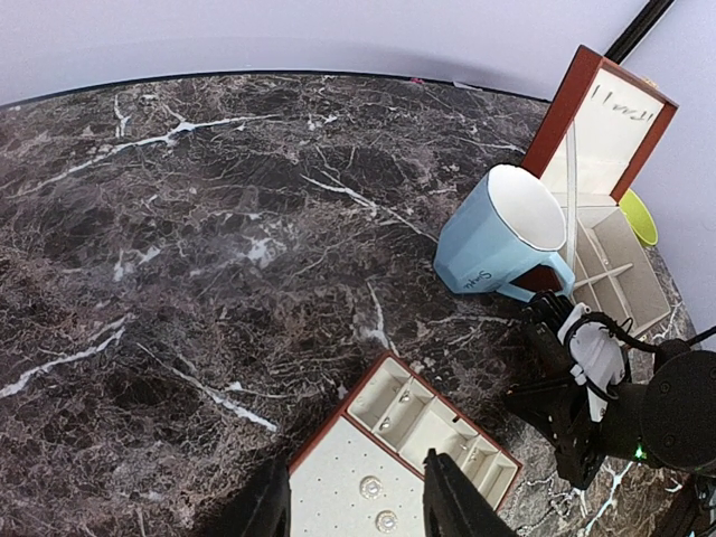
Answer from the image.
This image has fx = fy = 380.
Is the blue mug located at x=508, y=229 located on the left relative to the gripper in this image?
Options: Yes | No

No

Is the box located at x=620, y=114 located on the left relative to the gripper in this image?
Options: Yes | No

No

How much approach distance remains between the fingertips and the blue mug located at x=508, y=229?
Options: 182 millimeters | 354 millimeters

182 millimeters

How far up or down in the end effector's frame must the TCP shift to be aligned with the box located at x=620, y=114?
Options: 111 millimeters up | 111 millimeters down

111 millimeters up

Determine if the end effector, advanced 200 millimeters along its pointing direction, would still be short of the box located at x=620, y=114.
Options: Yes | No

Yes

